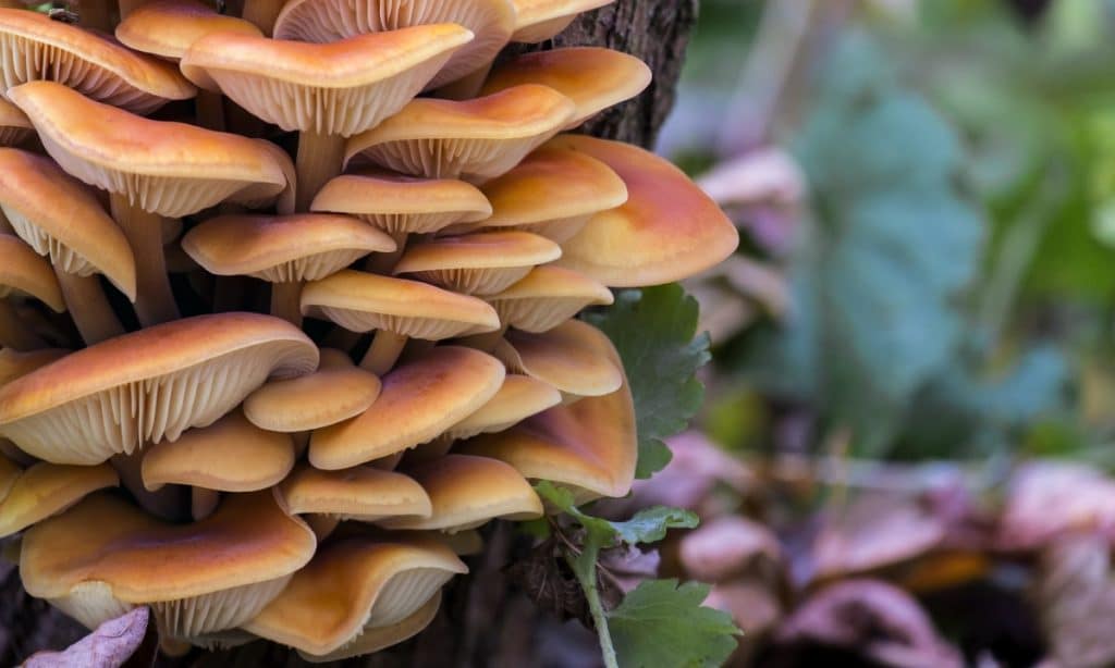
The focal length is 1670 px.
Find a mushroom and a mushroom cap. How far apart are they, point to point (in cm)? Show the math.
Mushroom: at (167, 563), depth ≈ 27.4 cm
Mushroom cap: at (325, 75), depth ≈ 24.9 cm
Difference across the image ≈ 8.2 cm
Depth difference = 27.4 - 24.9 = 2.5 cm
Distance = sqrt(difference across the image^2 + depth difference^2) = sqrt(8.2^2 + 2.5^2) = 8.6 cm
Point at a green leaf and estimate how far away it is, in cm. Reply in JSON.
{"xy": [657, 365], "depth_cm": 33.9}
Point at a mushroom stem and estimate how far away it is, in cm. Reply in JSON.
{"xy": [146, 261], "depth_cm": 28.3}
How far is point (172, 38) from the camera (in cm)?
26.1
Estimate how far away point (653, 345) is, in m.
0.340
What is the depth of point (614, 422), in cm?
31.6
